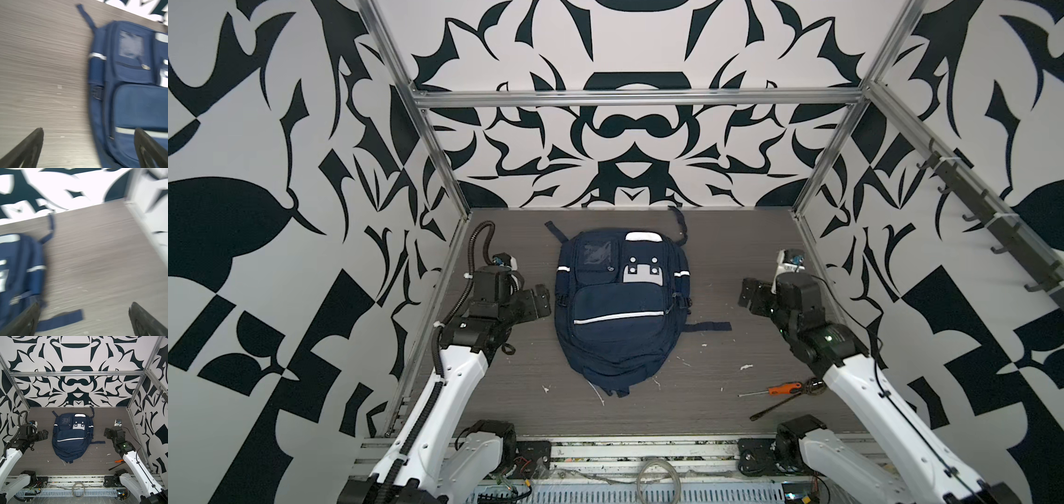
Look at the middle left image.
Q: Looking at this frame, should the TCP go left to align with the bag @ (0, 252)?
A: Yep
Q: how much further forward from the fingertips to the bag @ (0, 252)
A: Estimated 22 cm.
